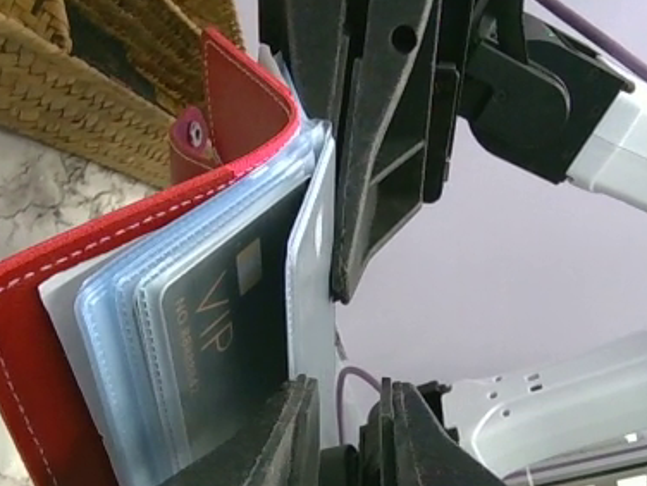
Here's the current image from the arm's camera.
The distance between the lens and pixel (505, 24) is 29.1 cm.
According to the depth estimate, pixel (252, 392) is 16.4 cm from the camera.
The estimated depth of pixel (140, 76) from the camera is 46.1 cm.
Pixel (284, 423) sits 11.4 cm from the camera.
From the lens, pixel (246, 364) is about 15.8 cm away.
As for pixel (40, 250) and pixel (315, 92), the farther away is pixel (315, 92).
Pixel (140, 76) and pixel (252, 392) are 34.5 cm apart.
